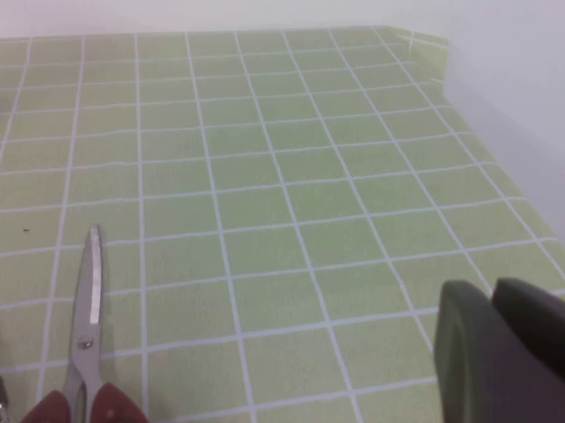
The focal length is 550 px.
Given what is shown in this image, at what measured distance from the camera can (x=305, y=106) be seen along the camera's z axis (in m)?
0.503

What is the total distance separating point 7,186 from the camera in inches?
15.65

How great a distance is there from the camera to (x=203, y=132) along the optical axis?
46.2 centimetres

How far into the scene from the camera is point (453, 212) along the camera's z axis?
1.305 feet

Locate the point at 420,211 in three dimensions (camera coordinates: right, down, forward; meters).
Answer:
(0.100, 0.000, 0.397)

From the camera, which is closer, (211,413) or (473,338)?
(473,338)

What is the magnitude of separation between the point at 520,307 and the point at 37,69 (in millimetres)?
537

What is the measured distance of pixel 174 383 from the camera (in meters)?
0.282

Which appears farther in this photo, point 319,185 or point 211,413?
point 319,185

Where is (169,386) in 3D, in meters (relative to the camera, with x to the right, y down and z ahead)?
(-0.058, 0.090, 0.281)

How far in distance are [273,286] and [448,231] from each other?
133mm

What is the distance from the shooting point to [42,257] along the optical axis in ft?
1.133

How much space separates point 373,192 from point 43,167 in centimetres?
24.9

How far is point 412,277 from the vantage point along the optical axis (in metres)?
0.347

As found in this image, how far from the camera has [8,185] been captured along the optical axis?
39.9 centimetres

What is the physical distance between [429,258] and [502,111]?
30.9 cm

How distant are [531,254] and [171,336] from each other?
0.789 feet

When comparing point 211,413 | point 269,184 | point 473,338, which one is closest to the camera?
point 473,338

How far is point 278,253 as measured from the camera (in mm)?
357

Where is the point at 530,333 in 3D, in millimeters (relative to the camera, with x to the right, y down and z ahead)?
(41, 20, 92)

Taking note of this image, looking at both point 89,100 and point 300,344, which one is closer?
point 300,344

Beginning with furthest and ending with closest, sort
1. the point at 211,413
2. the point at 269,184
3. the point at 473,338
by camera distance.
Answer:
the point at 269,184 > the point at 211,413 > the point at 473,338

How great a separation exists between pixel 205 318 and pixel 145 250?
0.226 feet
